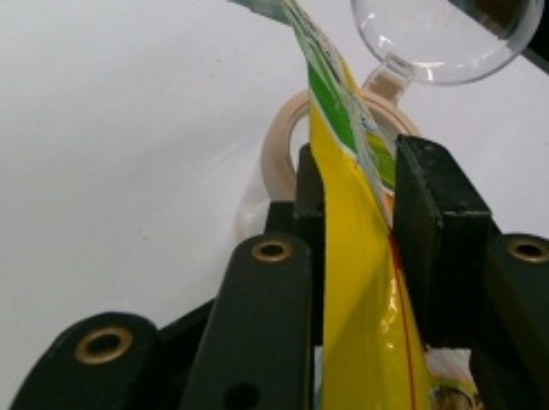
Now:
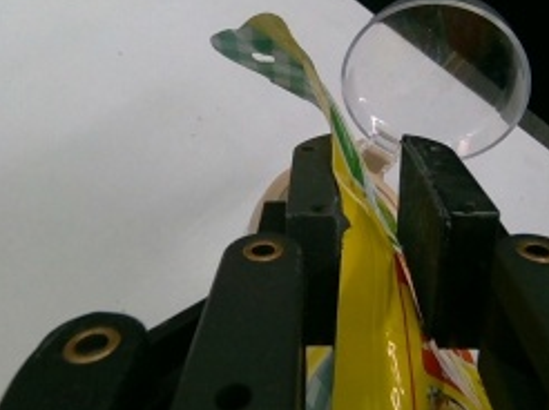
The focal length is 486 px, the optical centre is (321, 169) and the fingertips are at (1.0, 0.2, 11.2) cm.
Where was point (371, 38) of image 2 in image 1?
out of view
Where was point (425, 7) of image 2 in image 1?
out of view
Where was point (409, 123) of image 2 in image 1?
[419, 45]
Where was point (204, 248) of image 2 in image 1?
[220, 188]
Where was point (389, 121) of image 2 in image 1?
[398, 42]
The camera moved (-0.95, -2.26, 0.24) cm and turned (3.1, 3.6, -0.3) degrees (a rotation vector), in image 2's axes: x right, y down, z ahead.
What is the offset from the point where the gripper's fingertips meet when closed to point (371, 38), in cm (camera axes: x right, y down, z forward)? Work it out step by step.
Match in image 1: out of view, so can't triangulate
Depth by eye: about 20.7 cm
Right of the camera = (x - centre x) * depth / focal length = (371 - 321) * 20.7 / 486 = 2.1 cm
Down from the camera = (y - centre y) * depth / focal length = (38 - 169) * 20.7 / 486 = -5.6 cm
Offset = (right, down, depth) - fingertips = (2.1, -5.6, 20.7) - (1.0, 0.2, 11.2) = (1.1, -5.8, 9.5) cm
Between the fingers? no
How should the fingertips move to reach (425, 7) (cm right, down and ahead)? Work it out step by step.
Match in image 1: out of view, so can't triangulate
Depth by eye: about 19.4 cm
Right of the camera = (x - centre x) * depth / focal length = (425 - 321) * 19.4 / 486 = 4.2 cm
Down from the camera = (y - centre y) * depth / focal length = (7 - 169) * 19.4 / 486 = -6.5 cm
Offset = (right, down, depth) - fingertips = (4.2, -6.5, 19.4) - (1.0, 0.2, 11.2) = (3.2, -6.7, 8.2) cm
Between the fingers? no
